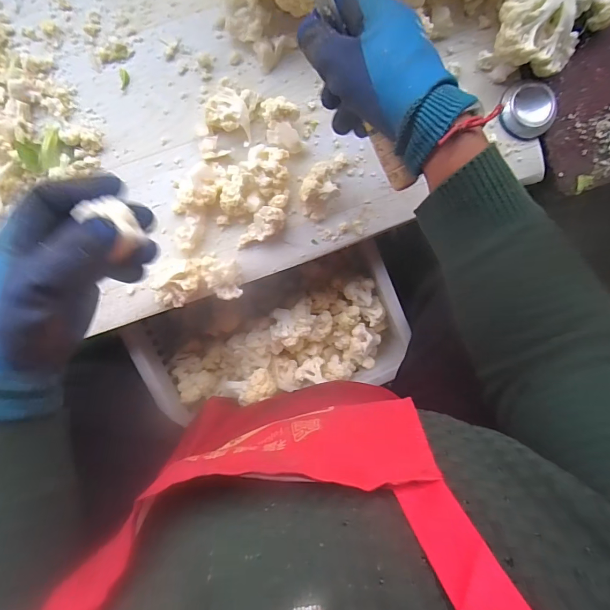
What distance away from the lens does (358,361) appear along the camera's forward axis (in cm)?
57.4

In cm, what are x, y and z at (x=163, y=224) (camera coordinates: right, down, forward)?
(-16.6, -9.4, 45.1)

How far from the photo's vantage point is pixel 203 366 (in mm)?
608

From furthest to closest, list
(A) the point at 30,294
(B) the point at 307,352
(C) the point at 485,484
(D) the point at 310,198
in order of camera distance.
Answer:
(B) the point at 307,352 > (D) the point at 310,198 > (A) the point at 30,294 > (C) the point at 485,484

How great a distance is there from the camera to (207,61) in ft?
1.394

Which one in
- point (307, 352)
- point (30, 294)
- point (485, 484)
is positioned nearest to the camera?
point (485, 484)

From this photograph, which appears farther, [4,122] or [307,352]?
[307,352]

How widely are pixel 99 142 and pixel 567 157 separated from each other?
1.778ft

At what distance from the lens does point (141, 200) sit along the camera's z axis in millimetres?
451

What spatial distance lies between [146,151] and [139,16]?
140 millimetres

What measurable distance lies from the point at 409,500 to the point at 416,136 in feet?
0.752

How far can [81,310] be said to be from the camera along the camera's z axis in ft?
1.017

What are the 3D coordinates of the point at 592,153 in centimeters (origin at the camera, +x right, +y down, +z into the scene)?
(34.1, -18.0, 45.7)

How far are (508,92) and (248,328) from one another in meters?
0.443

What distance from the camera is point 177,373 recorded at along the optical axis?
1.937ft

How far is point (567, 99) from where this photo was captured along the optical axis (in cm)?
44.6

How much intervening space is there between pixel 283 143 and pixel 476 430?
0.334m

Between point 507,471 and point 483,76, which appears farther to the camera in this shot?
point 483,76

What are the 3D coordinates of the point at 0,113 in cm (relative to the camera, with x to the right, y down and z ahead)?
(-33.6, -21.1, 42.5)

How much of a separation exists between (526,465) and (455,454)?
0.036 metres

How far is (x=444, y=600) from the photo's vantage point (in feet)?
0.518

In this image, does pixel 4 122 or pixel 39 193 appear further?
pixel 4 122

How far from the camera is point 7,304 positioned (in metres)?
0.252
